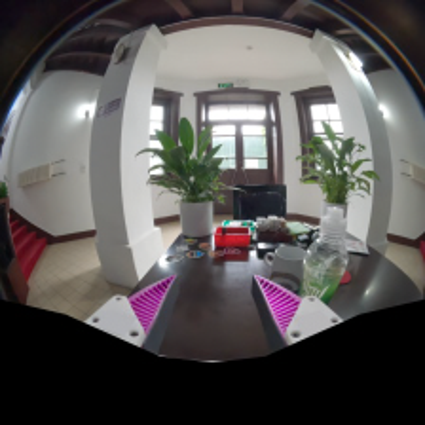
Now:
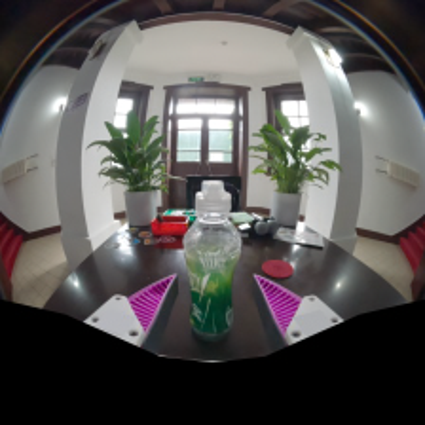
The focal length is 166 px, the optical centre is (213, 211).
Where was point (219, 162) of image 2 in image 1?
[254, 168]
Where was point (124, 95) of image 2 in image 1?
[155, 103]
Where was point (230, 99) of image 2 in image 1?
[261, 105]
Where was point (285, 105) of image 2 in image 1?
[314, 109]
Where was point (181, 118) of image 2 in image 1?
[214, 125]
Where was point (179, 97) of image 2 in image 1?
[210, 104]
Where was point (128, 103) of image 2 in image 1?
[158, 110]
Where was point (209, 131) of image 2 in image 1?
[243, 138]
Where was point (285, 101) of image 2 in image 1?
[314, 105]
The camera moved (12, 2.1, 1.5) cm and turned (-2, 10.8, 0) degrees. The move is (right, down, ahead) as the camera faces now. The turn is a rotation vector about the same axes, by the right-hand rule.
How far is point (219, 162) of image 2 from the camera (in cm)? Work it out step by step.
In image 1: (254, 168)
Lens distortion: small
Without the rotation = (254, 168) rotated by (2, -10.8, 0) degrees = (222, 163)
Disparity in x = 222 − 219 = 3 px, too small to triangulate
Depth ≈ 369.3 cm
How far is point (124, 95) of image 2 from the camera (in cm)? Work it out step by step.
In image 1: (155, 103)
Lens distortion: too large to triangulate
Depth ≈ 267.4 cm
